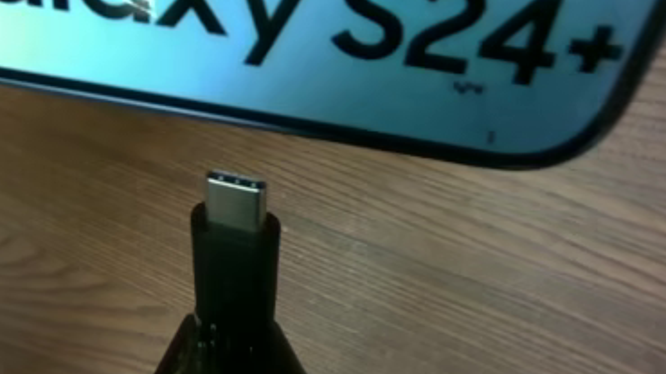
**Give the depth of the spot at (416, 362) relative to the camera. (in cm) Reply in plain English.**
36.9 cm or so.

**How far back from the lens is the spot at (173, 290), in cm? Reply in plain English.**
Depth: 39.8 cm.

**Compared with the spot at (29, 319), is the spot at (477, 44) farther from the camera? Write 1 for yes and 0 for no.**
0

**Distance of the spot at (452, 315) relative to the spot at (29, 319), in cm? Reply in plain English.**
Looks like 29.9 cm.

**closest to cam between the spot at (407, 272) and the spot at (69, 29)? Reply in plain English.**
I'd say the spot at (69, 29).

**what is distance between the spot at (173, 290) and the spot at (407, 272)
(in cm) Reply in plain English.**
They're about 15.7 cm apart.

